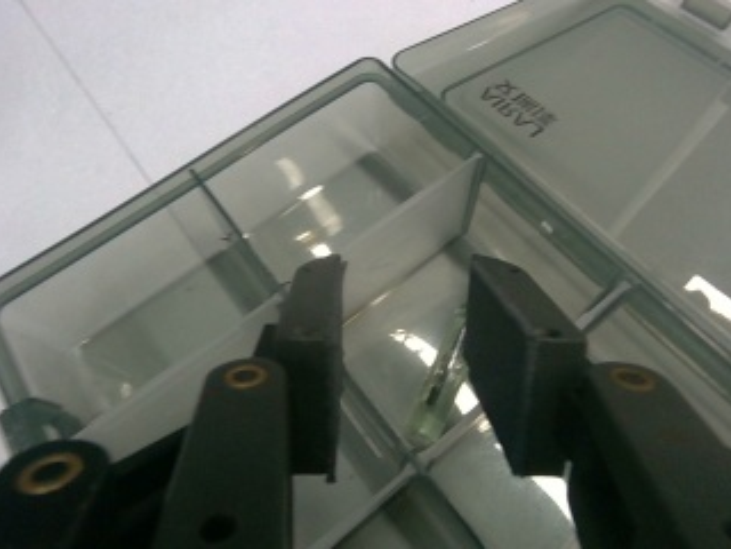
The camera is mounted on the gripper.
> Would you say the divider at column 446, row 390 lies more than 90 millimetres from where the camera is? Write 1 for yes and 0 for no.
1
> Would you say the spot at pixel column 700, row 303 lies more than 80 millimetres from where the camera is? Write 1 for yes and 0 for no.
1
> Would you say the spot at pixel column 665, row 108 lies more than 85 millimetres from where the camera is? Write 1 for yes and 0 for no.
1
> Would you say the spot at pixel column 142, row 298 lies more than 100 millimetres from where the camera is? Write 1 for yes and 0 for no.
1
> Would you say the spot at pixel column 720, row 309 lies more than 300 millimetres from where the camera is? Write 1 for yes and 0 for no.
0
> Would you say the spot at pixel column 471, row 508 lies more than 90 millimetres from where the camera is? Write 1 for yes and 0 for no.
1
